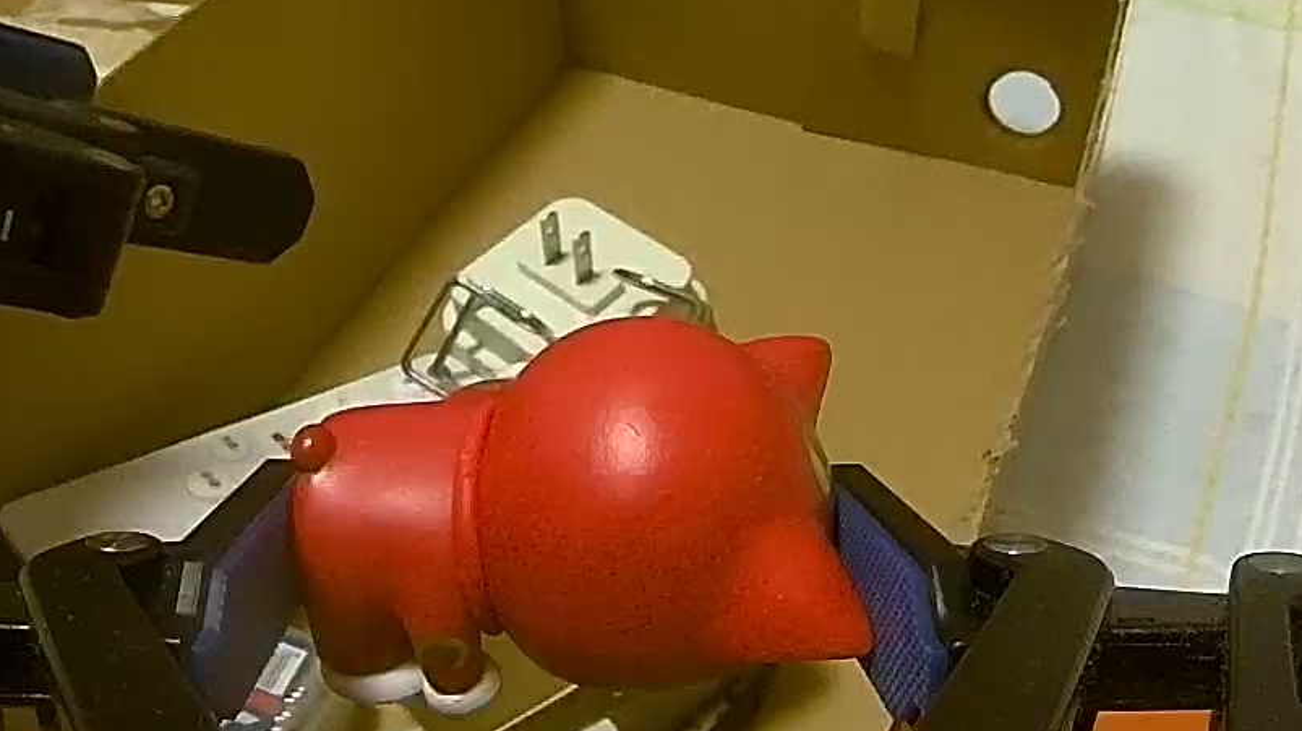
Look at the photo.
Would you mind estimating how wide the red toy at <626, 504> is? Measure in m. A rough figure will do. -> From the image, the width of the red toy at <626, 504> is estimated at 0.04 metres.
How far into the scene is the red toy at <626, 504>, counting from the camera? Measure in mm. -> The red toy at <626, 504> appears at a camera distance of 112 millimetres.
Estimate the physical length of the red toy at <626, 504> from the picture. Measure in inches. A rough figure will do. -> The estimated length of the red toy at <626, 504> is 2 inches.
